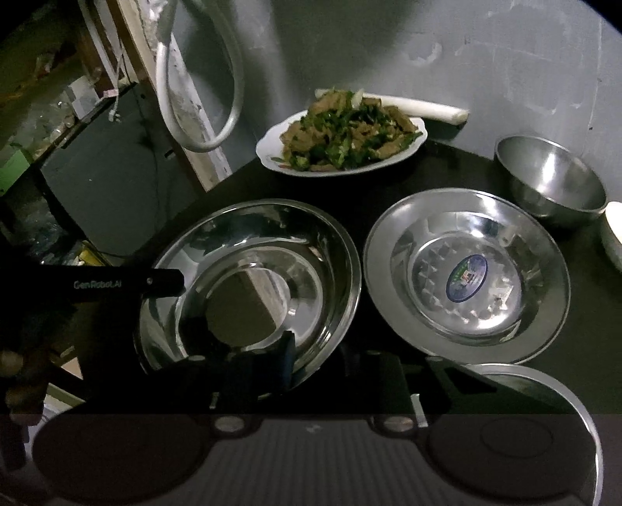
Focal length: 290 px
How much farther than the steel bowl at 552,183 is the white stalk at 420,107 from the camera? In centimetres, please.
7.2
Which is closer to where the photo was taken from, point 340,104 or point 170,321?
point 170,321
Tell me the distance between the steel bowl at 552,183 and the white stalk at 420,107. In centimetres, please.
17.7
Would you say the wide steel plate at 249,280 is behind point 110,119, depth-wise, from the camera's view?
No.
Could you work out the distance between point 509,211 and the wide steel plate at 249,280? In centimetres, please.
22.6
